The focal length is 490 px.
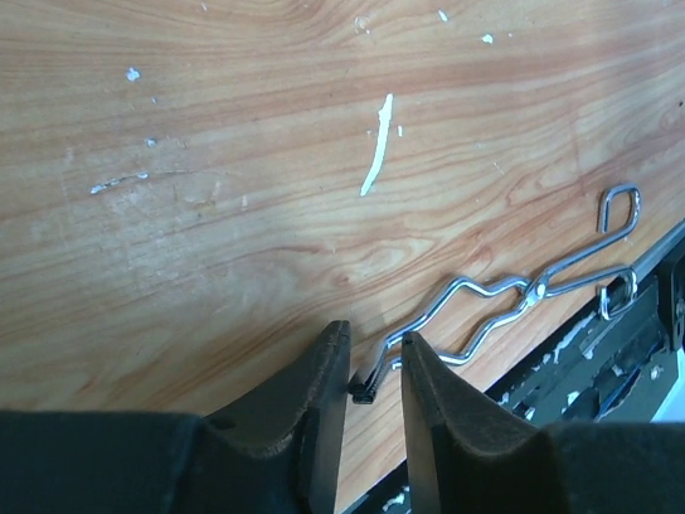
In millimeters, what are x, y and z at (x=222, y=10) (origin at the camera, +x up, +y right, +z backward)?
(59, -29, -123)

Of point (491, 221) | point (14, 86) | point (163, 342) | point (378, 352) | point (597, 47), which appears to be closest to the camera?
point (14, 86)

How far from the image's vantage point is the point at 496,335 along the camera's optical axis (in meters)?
0.206

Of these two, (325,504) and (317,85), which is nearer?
(325,504)

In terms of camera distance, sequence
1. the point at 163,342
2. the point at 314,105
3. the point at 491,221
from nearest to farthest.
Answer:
the point at 163,342
the point at 314,105
the point at 491,221

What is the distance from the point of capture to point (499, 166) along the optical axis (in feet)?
0.649

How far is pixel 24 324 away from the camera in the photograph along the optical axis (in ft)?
0.334

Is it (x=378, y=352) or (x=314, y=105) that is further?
(x=378, y=352)

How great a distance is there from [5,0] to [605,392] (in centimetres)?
31.2

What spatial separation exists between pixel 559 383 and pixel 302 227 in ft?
0.585

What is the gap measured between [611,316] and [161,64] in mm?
270

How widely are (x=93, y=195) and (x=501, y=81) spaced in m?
0.156

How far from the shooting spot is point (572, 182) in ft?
0.777

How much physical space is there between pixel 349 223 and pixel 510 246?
0.292ft

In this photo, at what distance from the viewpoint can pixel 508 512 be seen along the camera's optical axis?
0.041 m

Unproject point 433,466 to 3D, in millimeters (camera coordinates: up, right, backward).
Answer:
(-28, 12, -63)

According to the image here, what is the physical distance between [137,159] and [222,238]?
0.027m

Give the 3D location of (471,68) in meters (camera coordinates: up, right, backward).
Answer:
(0.070, 0.048, -0.182)

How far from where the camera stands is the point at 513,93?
0.200m

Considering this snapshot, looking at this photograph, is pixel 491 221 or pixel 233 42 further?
pixel 491 221

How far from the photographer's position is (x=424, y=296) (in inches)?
6.92

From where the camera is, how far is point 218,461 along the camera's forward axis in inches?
1.69

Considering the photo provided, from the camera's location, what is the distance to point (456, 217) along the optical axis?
18.3 centimetres
